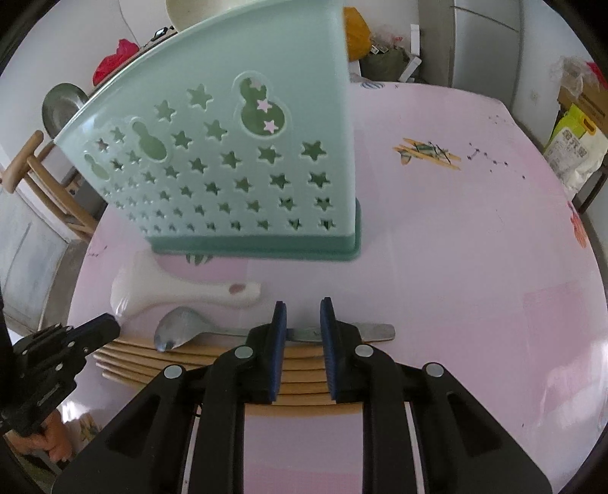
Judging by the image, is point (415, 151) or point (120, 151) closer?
point (120, 151)

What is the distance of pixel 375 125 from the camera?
228 mm

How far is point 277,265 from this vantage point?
6.18 inches

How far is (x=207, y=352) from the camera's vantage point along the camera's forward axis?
0.127 metres

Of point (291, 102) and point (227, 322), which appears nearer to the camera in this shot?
point (291, 102)

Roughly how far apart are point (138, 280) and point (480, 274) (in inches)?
10.62

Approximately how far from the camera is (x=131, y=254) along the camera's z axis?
19.5cm

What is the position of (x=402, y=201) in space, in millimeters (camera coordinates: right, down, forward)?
(78, -38, 166)

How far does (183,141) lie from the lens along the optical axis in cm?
8.5

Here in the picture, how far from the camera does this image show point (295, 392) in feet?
0.361

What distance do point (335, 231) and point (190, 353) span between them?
118mm

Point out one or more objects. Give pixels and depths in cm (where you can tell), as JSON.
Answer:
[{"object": "white rice paddle", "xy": [181, 291], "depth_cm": 15.8}, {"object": "metal spoon", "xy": [181, 326], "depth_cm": 13.3}, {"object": "grey fridge", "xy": [485, 38]}, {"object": "mint-green utensil holder", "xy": [236, 162], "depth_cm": 9.5}]

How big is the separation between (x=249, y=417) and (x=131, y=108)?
0.167 metres

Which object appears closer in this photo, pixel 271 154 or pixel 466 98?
pixel 271 154

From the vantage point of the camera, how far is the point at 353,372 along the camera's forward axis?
7.1 cm

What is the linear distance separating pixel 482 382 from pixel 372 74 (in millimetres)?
1748

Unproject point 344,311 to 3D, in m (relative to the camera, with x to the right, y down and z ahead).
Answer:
(0.025, 0.035, 0.132)

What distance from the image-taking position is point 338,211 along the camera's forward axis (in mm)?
114
